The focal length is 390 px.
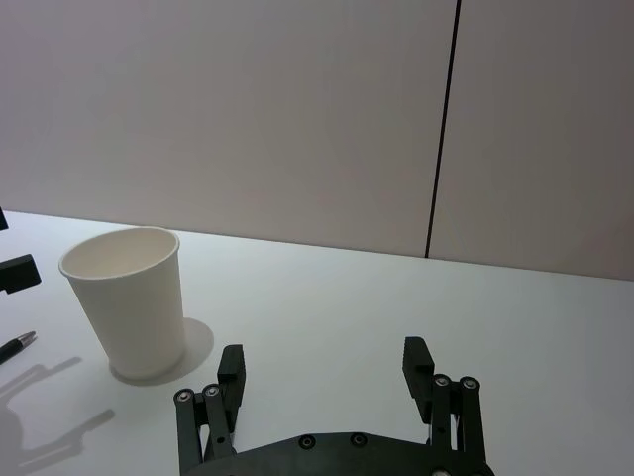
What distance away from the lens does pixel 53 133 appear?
582 millimetres

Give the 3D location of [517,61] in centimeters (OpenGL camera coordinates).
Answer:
(20.3, 17.7, -38.7)

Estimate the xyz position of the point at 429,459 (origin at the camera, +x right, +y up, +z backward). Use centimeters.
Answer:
(2.8, -5.3, -9.3)

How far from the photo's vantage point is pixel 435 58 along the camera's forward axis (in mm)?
406

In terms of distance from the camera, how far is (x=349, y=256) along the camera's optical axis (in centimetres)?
52.9

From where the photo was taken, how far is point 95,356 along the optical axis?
0.362 m

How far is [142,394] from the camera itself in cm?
32.4

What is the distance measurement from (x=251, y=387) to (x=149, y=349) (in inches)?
3.56

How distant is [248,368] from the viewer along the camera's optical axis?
351 millimetres

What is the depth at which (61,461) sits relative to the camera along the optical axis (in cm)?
27.3

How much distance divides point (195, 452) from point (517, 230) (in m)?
0.458

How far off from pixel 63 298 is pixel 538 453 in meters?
0.487

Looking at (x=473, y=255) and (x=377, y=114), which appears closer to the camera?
(x=377, y=114)

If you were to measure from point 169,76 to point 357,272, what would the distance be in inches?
13.58

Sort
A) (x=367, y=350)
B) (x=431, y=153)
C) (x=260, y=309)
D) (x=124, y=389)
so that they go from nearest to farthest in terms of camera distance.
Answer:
1. (x=124, y=389)
2. (x=367, y=350)
3. (x=260, y=309)
4. (x=431, y=153)

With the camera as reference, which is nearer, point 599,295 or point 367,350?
point 367,350

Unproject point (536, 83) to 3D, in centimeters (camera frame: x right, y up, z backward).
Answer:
(22.4, 15.7, -39.2)

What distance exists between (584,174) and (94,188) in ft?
2.209

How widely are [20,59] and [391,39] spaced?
504mm

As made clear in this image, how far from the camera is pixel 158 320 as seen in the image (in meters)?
0.312

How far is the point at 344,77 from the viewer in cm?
44.1

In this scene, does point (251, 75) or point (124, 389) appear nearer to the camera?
point (124, 389)

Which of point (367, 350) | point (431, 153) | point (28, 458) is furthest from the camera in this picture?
point (431, 153)
